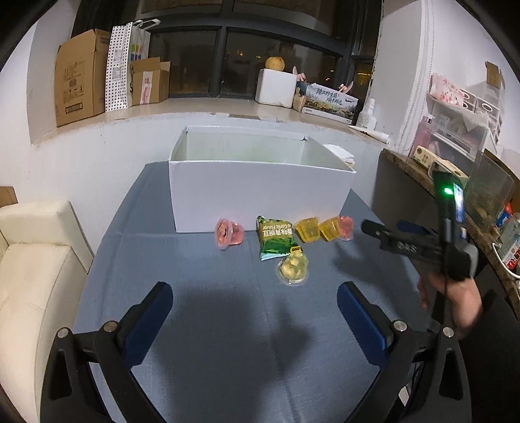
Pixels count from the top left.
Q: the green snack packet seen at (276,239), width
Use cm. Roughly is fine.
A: 5 cm
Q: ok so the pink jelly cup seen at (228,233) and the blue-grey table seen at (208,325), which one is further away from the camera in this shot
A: The pink jelly cup
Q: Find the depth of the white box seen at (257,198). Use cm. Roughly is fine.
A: 29 cm
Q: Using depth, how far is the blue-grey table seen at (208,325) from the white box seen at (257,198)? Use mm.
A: 181 mm
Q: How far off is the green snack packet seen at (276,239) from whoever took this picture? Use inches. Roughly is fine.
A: 12 in
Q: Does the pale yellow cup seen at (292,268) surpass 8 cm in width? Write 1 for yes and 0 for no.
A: 0
